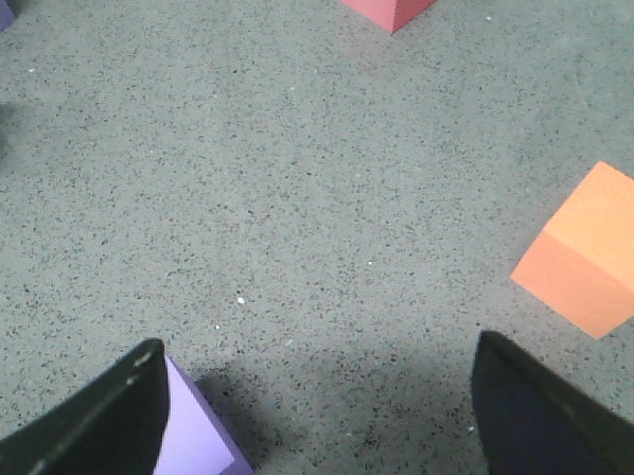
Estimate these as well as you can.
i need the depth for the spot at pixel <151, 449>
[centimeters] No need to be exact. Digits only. 10
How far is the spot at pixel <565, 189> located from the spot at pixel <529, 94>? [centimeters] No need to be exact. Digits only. 9
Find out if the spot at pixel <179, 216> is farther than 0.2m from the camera yes
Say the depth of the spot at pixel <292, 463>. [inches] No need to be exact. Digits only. 11
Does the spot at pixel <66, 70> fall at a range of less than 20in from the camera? yes
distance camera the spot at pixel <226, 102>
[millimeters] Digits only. 397
